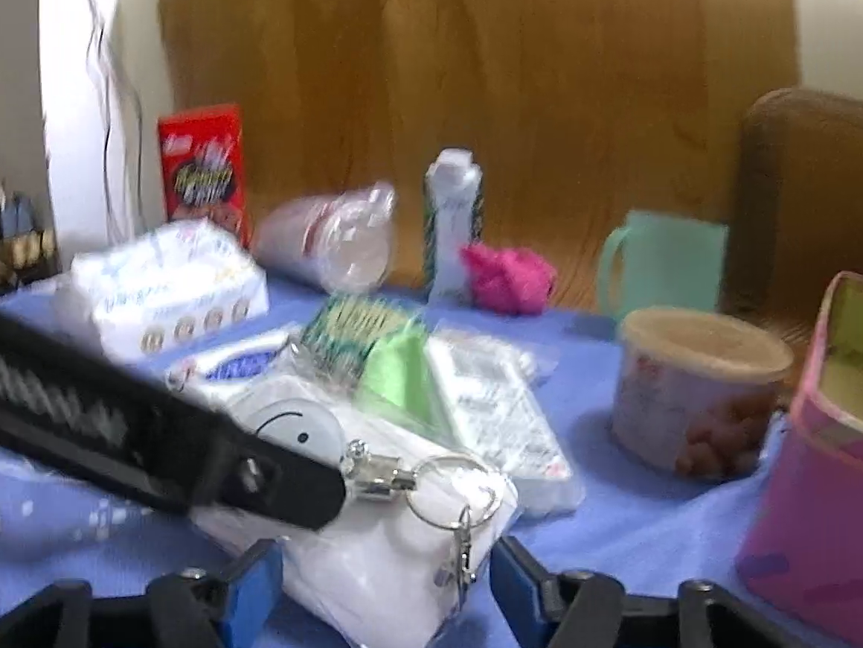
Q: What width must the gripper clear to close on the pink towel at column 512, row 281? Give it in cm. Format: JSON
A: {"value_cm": 7.0}
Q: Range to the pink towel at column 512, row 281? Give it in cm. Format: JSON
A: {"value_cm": 41.8}
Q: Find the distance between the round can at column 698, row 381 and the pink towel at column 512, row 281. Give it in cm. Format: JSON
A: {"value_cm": 24.4}
